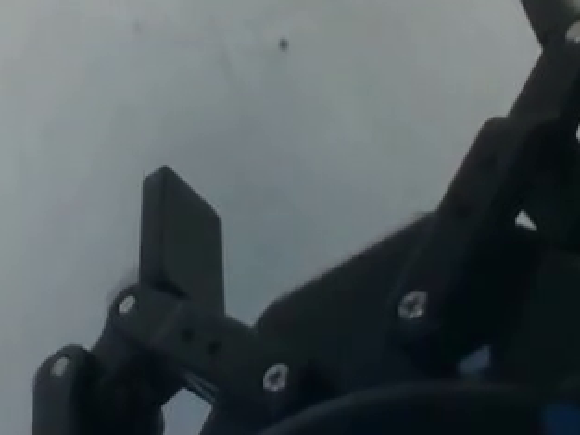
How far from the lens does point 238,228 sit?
16.00 inches

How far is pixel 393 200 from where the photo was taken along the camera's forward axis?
15.79 inches

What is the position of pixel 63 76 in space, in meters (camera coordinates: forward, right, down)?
(0.375, -0.076, -0.047)

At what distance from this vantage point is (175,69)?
0.374 metres

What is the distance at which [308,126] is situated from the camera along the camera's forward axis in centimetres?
38.6

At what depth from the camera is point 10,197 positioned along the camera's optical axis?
0.399 meters

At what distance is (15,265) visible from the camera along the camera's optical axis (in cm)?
41.4

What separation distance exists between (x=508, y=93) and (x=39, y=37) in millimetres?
156

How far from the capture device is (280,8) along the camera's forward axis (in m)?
0.364

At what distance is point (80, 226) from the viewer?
40.5cm

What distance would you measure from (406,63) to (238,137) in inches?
2.43

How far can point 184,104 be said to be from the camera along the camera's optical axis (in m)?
0.381

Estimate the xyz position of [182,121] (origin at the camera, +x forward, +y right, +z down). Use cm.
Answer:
(38.4, -3.7, -3.3)

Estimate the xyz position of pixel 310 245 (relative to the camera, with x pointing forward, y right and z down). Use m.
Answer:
(0.411, 0.007, 0.010)
